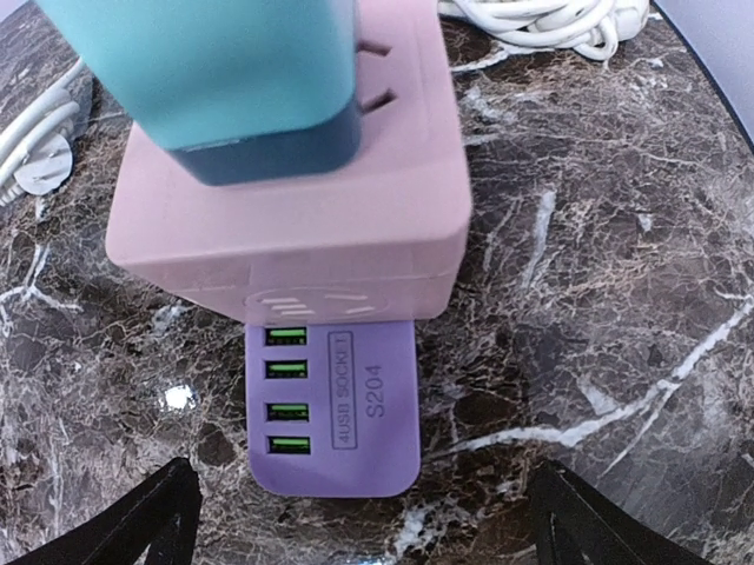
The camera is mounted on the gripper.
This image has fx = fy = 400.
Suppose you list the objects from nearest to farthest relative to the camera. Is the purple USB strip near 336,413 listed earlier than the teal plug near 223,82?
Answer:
no
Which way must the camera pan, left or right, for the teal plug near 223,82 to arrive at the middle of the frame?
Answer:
left
